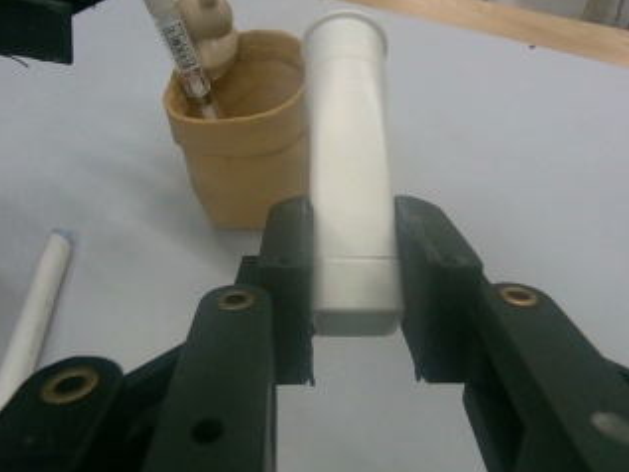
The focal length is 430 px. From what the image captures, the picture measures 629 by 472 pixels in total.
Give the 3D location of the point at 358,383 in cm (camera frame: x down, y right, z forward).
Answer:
(6.1, 1.8, 17.9)

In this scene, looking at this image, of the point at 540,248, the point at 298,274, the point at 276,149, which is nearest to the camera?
the point at 298,274

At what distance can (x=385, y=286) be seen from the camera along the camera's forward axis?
7.8 centimetres

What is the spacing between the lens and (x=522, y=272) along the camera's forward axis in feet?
0.67

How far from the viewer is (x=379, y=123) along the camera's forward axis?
9.9 centimetres

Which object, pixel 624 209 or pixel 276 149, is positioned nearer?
pixel 276 149

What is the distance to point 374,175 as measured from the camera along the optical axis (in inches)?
3.54

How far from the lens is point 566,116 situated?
273 millimetres

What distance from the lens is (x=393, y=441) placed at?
0.538 ft

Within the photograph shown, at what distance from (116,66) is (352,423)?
13.38 inches

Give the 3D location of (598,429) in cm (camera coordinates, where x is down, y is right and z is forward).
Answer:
(1.8, 2.7, 4.0)

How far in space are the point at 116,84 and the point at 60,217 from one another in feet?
0.46

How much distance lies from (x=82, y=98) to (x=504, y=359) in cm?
36.6

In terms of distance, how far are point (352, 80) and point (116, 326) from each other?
0.17 m

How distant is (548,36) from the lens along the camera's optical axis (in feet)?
1.22

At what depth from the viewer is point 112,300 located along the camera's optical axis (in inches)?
8.46

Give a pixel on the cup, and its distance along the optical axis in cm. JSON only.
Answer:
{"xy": [231, 177], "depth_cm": 19.6}

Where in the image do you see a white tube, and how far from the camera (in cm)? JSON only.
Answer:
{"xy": [352, 197], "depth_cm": 8.7}

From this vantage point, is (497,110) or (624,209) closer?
(624,209)
